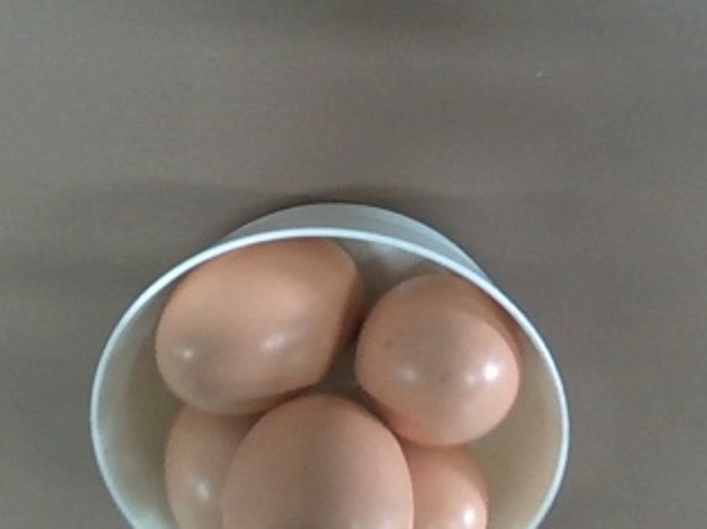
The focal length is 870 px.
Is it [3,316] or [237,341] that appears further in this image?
[3,316]

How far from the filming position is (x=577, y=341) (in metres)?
0.253

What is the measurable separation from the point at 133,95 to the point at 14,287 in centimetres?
7.0

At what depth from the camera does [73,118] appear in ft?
0.764

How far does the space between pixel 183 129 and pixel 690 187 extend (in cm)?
13.6

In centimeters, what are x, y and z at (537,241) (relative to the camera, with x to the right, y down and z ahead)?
(5.1, -0.6, 24.0)

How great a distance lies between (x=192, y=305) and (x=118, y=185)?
5.4cm

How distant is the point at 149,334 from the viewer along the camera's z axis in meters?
0.218

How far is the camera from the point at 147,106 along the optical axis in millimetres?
230

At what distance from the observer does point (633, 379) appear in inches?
10.12

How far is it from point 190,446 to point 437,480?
0.211 ft

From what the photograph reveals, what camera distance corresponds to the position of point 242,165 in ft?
0.772

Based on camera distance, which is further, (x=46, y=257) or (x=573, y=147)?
(x=46, y=257)

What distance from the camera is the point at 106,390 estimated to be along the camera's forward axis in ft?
0.720

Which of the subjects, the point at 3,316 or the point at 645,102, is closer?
the point at 645,102

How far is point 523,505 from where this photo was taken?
0.230 m

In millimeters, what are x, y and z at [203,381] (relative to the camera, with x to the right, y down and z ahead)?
(-35, 28, 208)
